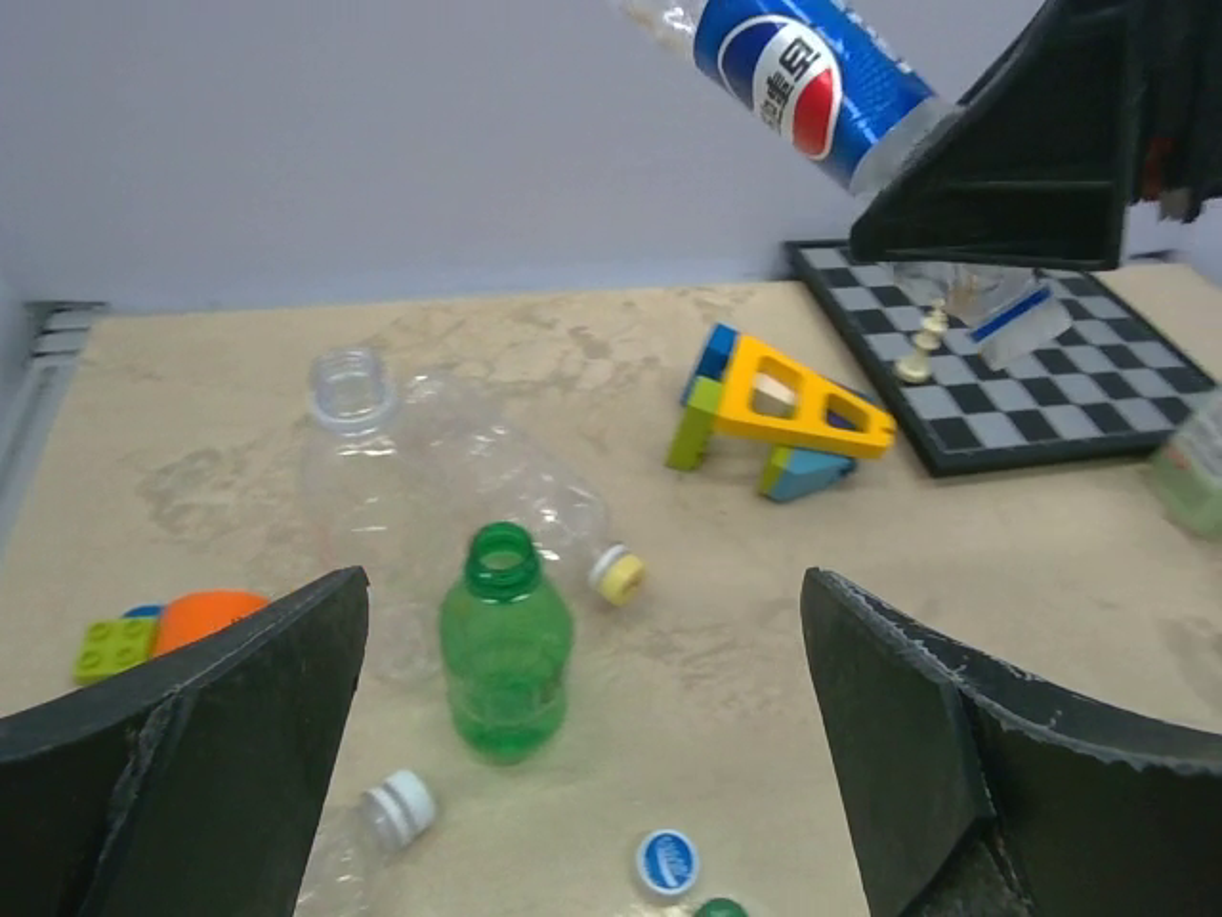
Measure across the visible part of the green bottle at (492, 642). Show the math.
Real span ~ 5.6 cm
Endpoints: (442, 642), (571, 642)
Span in the image = 571 - 442 = 129 px
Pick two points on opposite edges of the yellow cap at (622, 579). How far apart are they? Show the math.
Real span ~ 2.8 cm
Endpoints: (605, 597), (640, 562)
Span in the image = sqrt((640 - 605)**2 + (597 - 562)**2) = 49 px
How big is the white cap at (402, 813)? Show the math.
Real span ~ 2.9 cm
Endpoints: (382, 782), (417, 835)
Span in the image = sqrt((417 - 382)**2 + (835 - 782)**2) = 64 px
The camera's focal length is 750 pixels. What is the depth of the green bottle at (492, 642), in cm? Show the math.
Depth = focal length * real span / span in the image = 750 * 5.6 / 129 = 32.6 cm
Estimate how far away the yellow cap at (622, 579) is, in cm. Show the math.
Depth = focal length * real span / span in the image = 750 * 2.8 / 49 = 42.9 cm
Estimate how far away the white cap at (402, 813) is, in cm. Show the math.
Depth = focal length * real span / span in the image = 750 * 2.9 / 64 = 34.0 cm
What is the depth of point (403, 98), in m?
0.565
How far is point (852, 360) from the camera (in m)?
0.651
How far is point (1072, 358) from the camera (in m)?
0.650
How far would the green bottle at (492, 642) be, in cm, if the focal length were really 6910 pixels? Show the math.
Depth = focal length * real span / span in the image = 6910 * 5.6 / 129 = 300.0 cm
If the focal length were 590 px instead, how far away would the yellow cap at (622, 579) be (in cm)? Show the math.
Depth = focal length * real span / span in the image = 590 * 2.8 / 49 = 33.7 cm
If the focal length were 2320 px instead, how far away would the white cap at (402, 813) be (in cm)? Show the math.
Depth = focal length * real span / span in the image = 2320 * 2.9 / 64 = 105.1 cm
